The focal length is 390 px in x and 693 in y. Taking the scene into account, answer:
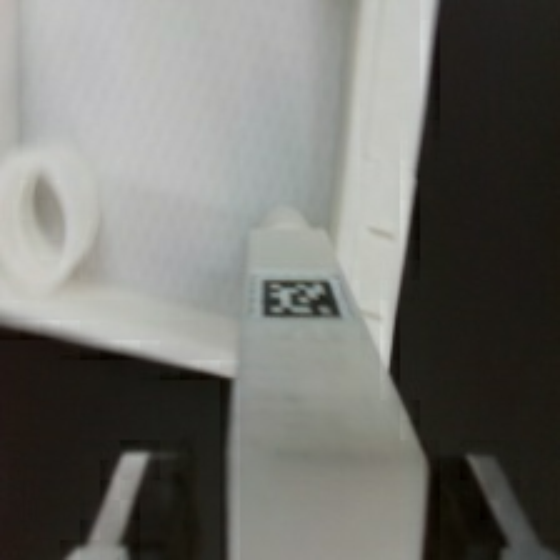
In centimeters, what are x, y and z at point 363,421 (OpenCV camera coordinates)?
(1.5, 1.6, 7.6)

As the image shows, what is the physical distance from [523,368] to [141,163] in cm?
20.1

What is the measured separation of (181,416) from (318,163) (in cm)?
10.0

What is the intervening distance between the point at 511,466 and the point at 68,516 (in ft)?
0.779

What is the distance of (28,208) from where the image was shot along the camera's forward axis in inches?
6.80

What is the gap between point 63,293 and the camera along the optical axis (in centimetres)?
16.8

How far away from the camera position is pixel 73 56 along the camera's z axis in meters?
0.173

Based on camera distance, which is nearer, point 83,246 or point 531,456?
point 83,246

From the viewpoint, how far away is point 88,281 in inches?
7.31

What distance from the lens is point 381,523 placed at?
73 millimetres

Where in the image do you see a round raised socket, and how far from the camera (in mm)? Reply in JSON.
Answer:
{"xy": [36, 216], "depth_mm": 179}

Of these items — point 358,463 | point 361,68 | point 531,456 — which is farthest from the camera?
point 531,456

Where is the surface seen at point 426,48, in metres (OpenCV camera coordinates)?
(0.055, -0.050, 0.154)

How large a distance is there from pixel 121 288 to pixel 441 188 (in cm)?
15.6

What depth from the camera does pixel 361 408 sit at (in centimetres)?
7.9

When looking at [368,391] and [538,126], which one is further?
[538,126]

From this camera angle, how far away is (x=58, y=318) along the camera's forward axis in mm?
162

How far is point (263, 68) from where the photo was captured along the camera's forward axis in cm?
17.8
